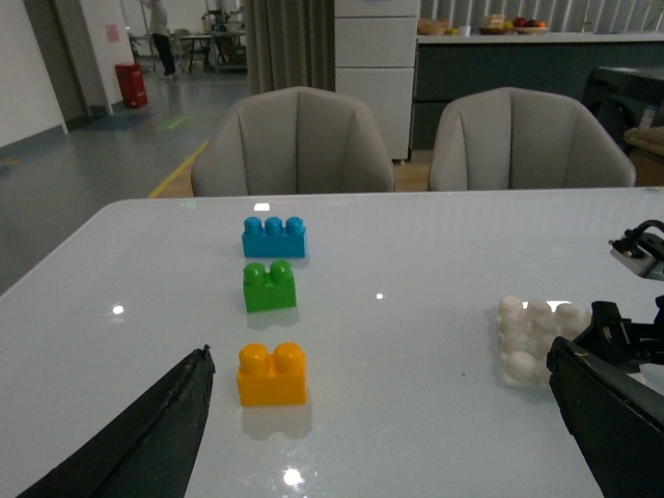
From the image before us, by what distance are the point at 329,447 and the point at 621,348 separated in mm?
265

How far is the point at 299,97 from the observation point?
40.48 inches

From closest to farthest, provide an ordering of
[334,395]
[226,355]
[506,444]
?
[506,444]
[334,395]
[226,355]

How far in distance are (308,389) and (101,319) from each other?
0.986 ft

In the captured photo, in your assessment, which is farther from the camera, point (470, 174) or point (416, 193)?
point (470, 174)

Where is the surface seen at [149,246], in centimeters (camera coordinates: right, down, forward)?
(-30.6, -1.5, 69.4)

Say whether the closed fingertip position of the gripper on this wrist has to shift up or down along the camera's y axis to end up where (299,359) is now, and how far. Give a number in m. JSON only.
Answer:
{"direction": "down", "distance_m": 0.074}

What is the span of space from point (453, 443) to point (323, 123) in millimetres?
814

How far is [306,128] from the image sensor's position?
1.021 m

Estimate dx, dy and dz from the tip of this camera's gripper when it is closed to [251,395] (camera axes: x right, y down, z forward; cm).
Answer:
(-8.5, 11.1, 28.8)

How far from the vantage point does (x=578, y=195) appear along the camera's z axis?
852mm

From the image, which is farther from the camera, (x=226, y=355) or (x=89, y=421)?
(x=226, y=355)

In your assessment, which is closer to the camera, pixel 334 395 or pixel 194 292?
pixel 334 395

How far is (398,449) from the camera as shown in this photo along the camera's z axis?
359 mm

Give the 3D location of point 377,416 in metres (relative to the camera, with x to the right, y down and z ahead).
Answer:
(0.042, 0.152, 0.389)

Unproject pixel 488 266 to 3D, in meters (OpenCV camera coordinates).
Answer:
(0.233, 0.016, 0.618)

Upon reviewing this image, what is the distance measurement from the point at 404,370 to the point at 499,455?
120 millimetres

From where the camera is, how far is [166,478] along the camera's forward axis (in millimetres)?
78

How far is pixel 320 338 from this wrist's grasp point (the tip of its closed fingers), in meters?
0.391

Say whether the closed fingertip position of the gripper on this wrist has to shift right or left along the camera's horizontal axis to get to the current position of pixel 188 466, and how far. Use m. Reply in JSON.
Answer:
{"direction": "left", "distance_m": 0.039}

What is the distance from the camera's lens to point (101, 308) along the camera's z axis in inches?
21.63

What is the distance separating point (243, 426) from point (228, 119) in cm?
81.8

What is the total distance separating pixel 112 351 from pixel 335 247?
350mm

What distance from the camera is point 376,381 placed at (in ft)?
1.398

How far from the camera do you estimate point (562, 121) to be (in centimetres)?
101.1

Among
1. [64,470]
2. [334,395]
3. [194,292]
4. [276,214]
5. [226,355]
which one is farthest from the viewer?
[276,214]

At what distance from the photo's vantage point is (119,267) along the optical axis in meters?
0.638
